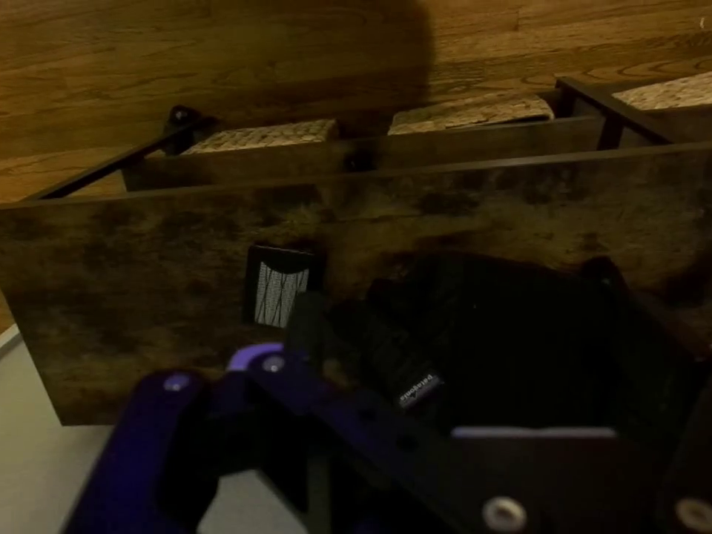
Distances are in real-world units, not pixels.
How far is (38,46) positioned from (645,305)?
63.47 inches

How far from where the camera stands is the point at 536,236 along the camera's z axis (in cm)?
63.6

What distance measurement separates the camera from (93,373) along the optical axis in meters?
0.804

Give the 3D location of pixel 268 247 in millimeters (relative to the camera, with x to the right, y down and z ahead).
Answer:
(-105, -24, 659)

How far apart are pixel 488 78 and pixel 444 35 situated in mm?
143

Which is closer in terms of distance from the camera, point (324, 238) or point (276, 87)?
point (324, 238)

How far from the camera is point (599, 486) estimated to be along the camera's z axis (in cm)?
8.4

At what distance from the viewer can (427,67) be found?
1.291 m

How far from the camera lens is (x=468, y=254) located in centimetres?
62.2

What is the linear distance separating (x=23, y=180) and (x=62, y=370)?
3.203 feet

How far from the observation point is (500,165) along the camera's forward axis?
609 millimetres

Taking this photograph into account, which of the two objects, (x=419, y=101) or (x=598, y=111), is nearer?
(x=598, y=111)

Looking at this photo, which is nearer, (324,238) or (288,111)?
(324,238)

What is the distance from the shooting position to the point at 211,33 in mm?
1318

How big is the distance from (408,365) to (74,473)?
574 mm

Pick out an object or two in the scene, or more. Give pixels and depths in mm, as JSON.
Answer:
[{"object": "wallet", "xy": [279, 289], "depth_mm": 675}, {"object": "table", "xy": [137, 289], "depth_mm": 735}, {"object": "indistinct bag", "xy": [530, 315], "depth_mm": 565}]

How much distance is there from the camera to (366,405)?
95 millimetres

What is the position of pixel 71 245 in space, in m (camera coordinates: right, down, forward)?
(-0.369, -0.027, 0.718)
